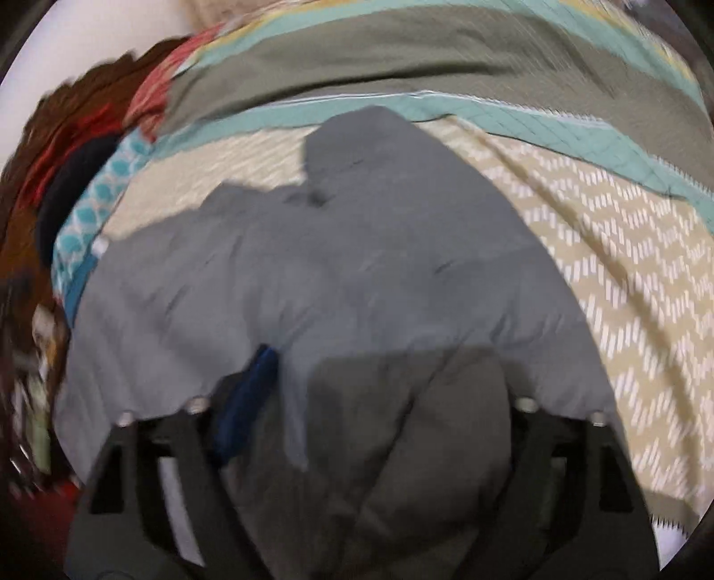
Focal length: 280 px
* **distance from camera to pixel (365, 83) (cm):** 35.2
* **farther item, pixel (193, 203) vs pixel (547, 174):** pixel (193, 203)
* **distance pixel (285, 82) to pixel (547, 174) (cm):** 47.0
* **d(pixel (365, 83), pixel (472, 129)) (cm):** 22.8
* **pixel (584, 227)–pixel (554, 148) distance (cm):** 10.1
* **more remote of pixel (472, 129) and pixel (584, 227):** pixel (472, 129)
